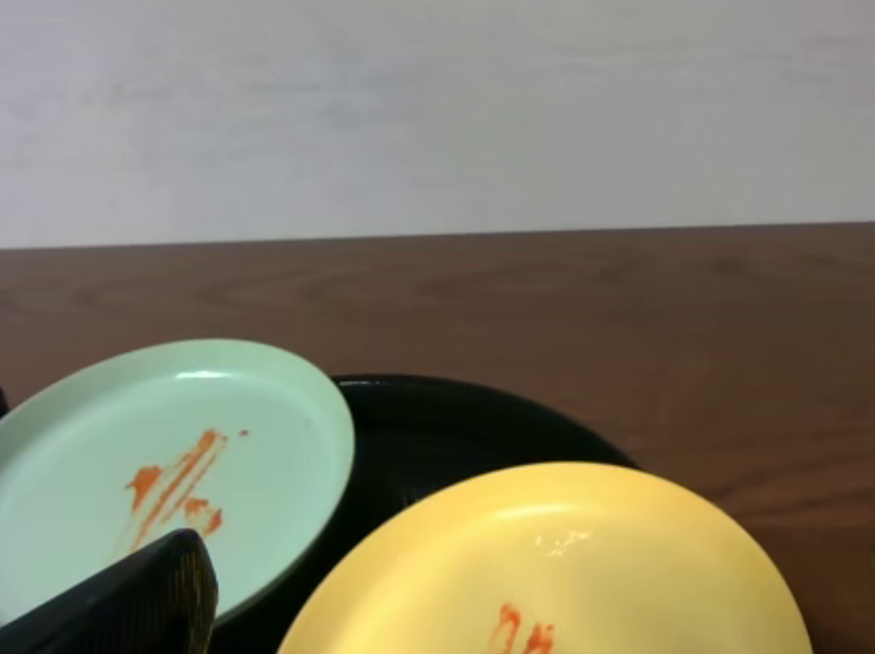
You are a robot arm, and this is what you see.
Query: How far the fingers are from the yellow plate at (534, 600) (cm)?
Result: Around 18.6 cm.
